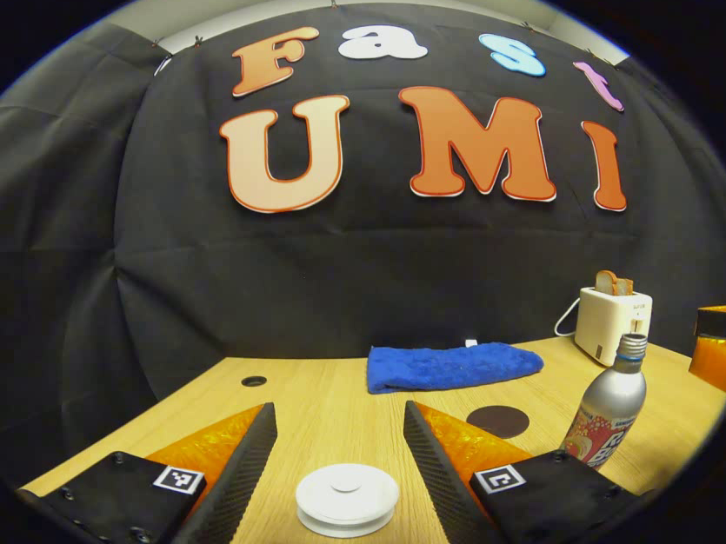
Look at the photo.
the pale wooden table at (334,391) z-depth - 17.7in.
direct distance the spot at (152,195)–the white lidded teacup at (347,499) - 30.4in.
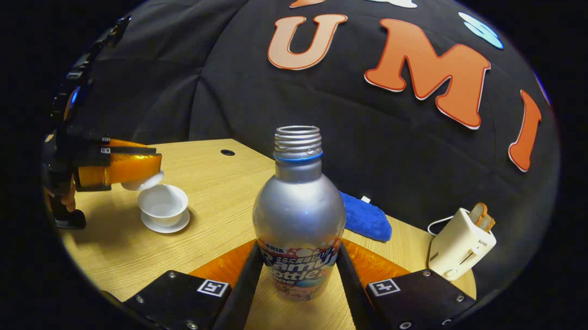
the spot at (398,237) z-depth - 12.5in.
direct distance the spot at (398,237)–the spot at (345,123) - 13.1in.
